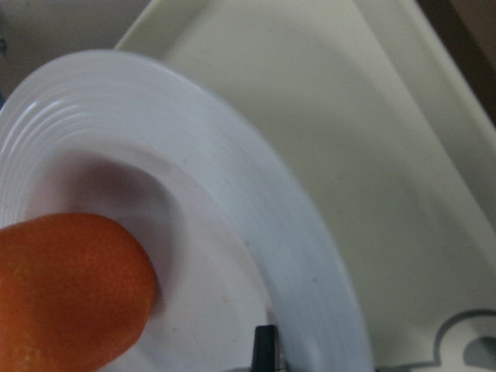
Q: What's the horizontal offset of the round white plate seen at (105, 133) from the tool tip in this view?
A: Left by 0.074 m.
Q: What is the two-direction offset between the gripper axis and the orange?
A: Left by 0.088 m / up by 0.030 m.
